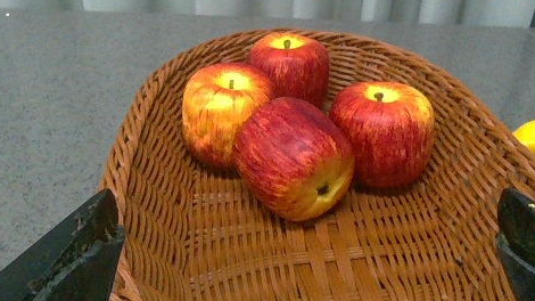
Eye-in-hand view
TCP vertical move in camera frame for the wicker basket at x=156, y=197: down
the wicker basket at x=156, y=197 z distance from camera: 26.8 cm
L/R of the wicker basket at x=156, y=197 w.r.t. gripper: left
